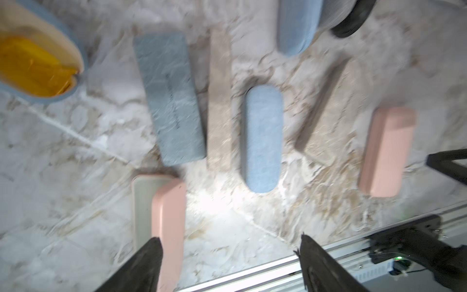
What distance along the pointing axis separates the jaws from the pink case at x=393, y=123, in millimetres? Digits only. 238
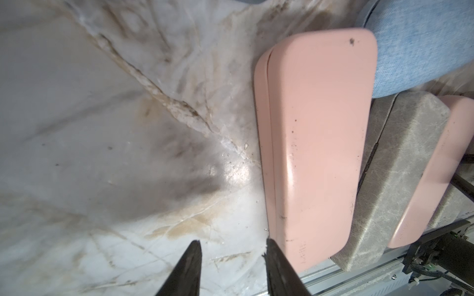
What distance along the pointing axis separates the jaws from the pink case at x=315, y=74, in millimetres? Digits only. 29
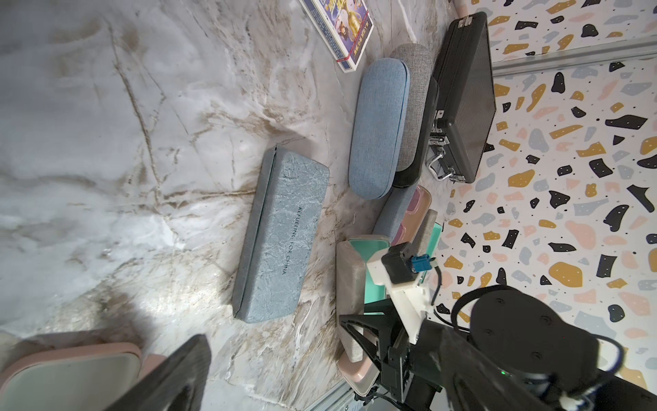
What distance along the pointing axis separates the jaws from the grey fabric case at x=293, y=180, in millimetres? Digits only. 144
